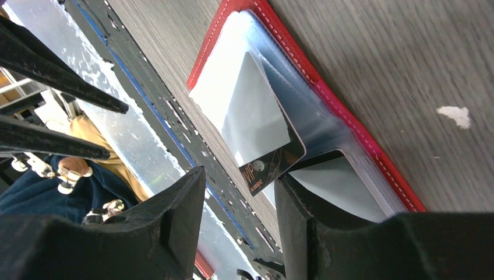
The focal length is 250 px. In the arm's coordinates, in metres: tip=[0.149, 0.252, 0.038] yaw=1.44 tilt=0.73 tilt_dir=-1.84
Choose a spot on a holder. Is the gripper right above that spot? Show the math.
Holder: at (350, 119)
Where the gripper would land: (249, 164)
Gap right in the image: about 0.042 m
Gap up in the image: about 0.047 m
Image right, in the arm's axes = (cos(yaw), sin(yaw)) = (cos(1.44), sin(1.44)) = (0.130, 0.991)
Image up, in the arm's axes = (-sin(yaw), cos(yaw)) = (-0.991, 0.130)
Move = gap right * image right + gap up * image up = 0.042 * (0.130, 0.991) + 0.047 * (-0.991, 0.130) = (-0.041, 0.048) m
Target = tip + move = (0.149, 0.252) + (-0.041, 0.048) = (0.108, 0.300) m
Distance to move = sqrt((-0.041)^2 + 0.048^2) = 0.063 m
Lined up (within 0.02 m)? 0.063 >= 0.02, so no
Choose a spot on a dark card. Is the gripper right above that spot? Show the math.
Dark card: at (272, 161)
Where the gripper would land: (249, 164)
Gap right in the image: about 0.016 m
Gap up in the image: about 0.015 m
Image right, in the arm's axes = (cos(yaw), sin(yaw)) = (cos(1.44), sin(1.44)) = (0.130, 0.991)
Image up, in the arm's axes = (-sin(yaw), cos(yaw)) = (-0.991, 0.130)
Move = gap right * image right + gap up * image up = 0.016 * (0.130, 0.991) + 0.015 * (-0.991, 0.130) = (-0.013, 0.018) m
Target = tip + move = (0.149, 0.252) + (-0.013, 0.018) = (0.136, 0.270) m
Distance to move = sqrt((-0.013)^2 + 0.018^2) = 0.022 m
Lined up (within 0.02 m)? 0.022 >= 0.02, so no
